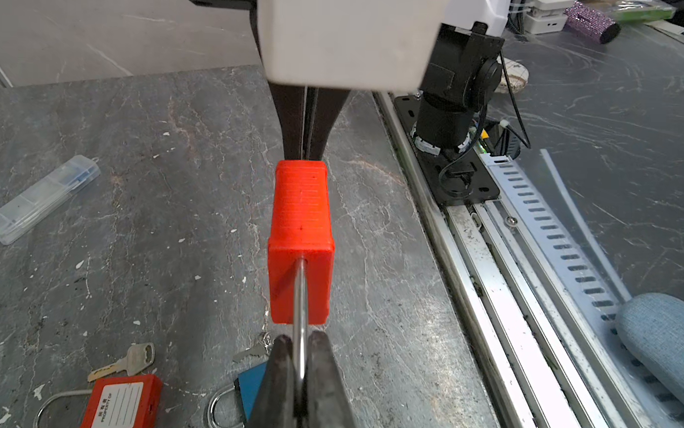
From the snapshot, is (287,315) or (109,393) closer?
(287,315)

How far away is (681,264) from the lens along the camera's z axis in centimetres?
35.2

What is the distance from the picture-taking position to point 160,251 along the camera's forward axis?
0.341 metres

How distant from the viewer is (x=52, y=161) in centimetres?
41.8

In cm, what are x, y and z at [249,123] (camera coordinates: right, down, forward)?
(-14.0, -12.9, 47.8)

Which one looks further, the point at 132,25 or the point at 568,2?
the point at 568,2

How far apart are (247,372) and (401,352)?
4.89 inches

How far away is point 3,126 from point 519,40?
2.977 feet

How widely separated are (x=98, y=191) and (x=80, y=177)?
2.9 centimetres

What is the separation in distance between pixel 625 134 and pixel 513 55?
219 mm

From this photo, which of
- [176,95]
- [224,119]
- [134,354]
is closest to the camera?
[134,354]

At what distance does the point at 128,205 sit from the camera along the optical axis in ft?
1.234

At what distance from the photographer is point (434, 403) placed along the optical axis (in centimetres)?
27.5

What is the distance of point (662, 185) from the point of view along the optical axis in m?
0.414

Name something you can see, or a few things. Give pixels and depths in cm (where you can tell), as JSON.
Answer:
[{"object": "blue padlock", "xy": [246, 389], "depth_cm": 25.8}, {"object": "clear plastic case", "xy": [41, 200]}]

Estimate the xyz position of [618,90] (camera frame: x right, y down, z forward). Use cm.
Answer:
(40.7, -17.6, 53.2)

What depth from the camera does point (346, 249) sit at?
35.1cm

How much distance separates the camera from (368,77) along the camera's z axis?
5.9 cm
